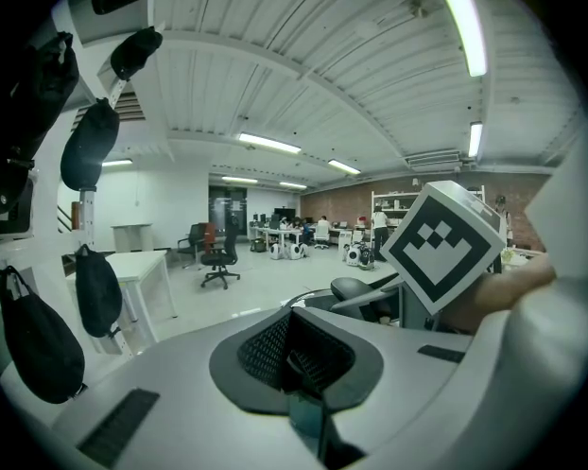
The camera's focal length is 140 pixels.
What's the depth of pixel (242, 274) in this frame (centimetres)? Approximately 260.4 cm
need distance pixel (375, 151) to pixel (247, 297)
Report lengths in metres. Approximately 4.215 m
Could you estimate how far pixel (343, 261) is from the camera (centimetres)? Approximately 358.8 cm
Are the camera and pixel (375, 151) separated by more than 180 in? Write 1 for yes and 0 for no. 0
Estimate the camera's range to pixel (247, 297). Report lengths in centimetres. Approximately 183.4 cm
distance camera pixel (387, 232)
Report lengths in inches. Approximately 141.0 in
